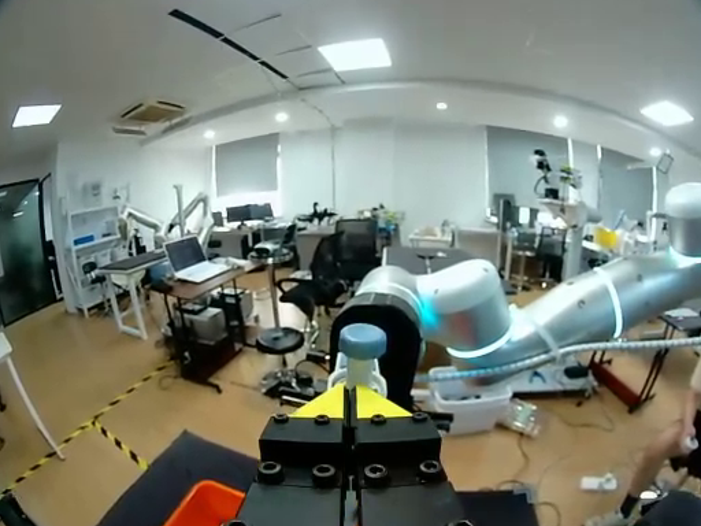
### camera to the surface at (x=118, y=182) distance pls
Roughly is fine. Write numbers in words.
Three hundred fifty-two centimetres

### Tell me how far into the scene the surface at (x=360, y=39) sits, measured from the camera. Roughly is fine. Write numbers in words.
One hundred ninety-six centimetres

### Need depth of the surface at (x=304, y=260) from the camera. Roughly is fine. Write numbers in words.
Three hundred seventy-nine centimetres

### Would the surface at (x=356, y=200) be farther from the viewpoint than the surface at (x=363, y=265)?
Yep

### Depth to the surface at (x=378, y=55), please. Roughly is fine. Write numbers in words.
Two hundred twenty centimetres

